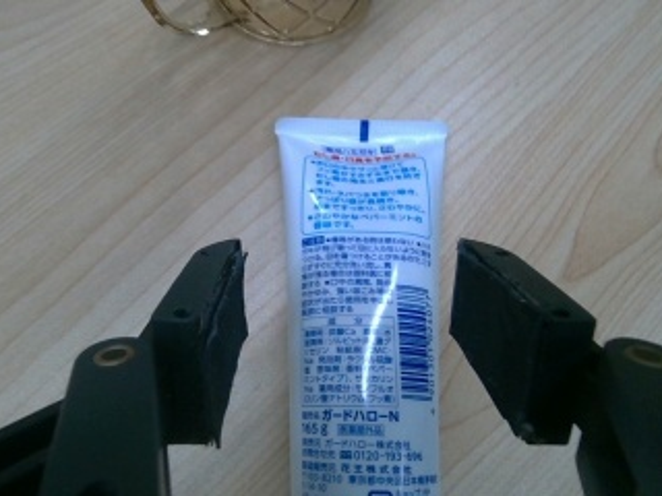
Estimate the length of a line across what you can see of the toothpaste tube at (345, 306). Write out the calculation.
True span ≈ 4.3 cm
Edges: (292, 306), (437, 306)
Span in the image = 437 - 292 = 145 px
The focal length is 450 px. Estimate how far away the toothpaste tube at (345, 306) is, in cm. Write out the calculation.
Depth = focal length · true span / span in the image = 450 · 4.3 / 145 = 13.3 cm
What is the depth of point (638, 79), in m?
0.173
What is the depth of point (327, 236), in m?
0.138
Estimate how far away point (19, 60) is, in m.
0.183
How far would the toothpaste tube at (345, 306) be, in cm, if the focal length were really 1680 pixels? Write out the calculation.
Depth = focal length · true span / span in the image = 1680 · 4.3 / 145 = 49.8 cm
